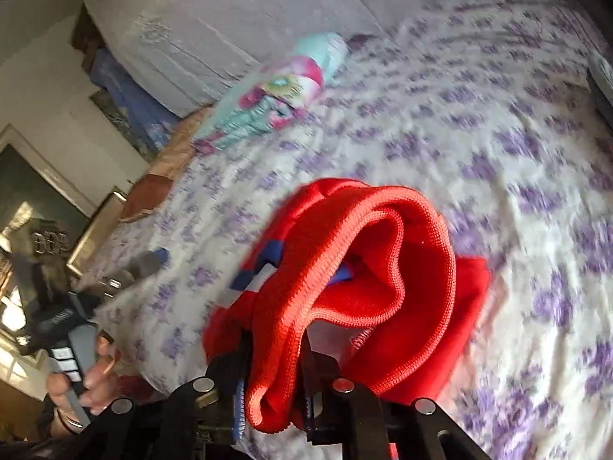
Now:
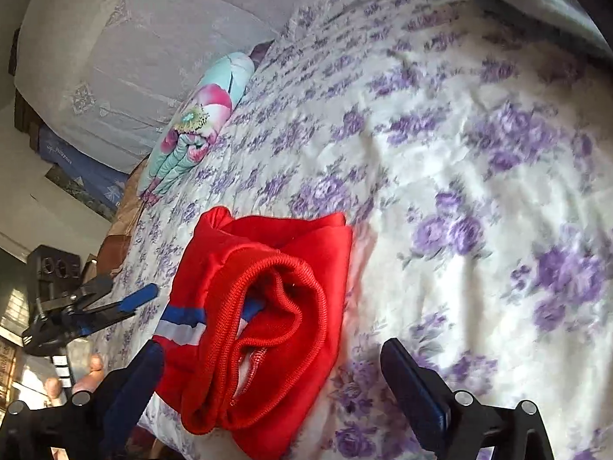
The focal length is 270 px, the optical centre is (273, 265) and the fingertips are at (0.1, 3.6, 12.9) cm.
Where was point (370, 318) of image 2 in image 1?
[496, 357]
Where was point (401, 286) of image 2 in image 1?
[520, 338]
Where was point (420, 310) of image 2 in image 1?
[529, 360]
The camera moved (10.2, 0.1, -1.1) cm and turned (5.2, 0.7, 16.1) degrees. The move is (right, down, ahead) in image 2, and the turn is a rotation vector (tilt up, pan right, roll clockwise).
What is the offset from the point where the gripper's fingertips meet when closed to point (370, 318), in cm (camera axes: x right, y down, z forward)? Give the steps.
Match in image 1: (496, 357)
Lens distortion: too large to triangulate
Depth: about 12.9 cm
Right of the camera: about 5.0 cm
Down from the camera: about 2.7 cm
From the fingertips = (right, down, depth) - fingertips = (5.0, 2.7, 12.9) - (0.1, 3.6, 12.9) = (4.9, -0.9, 0.0) cm
Between the fingers? maybe
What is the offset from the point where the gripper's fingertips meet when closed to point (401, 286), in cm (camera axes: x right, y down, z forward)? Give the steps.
Match in image 1: (520, 338)
Lens distortion: too large to triangulate
Depth: about 12.4 cm
Right of the camera: about 6.4 cm
Down from the camera: about 1.1 cm
From the fingertips = (right, down, depth) - fingertips = (6.4, 1.1, 12.4) - (0.1, 3.6, 12.9) = (6.3, -2.5, -0.5) cm
Between the fingers? no
